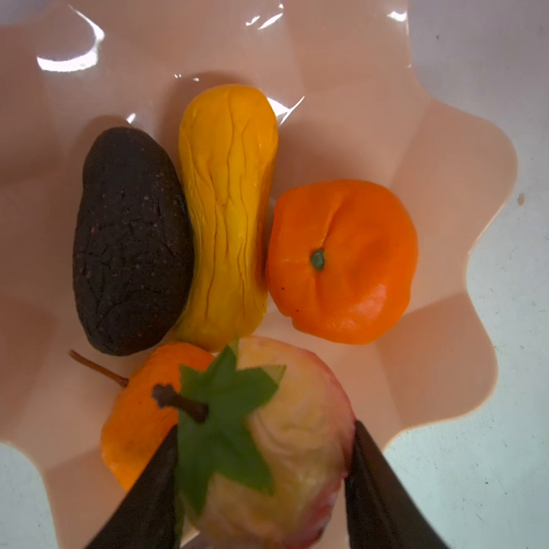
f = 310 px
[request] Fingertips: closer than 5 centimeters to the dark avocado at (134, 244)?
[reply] nope
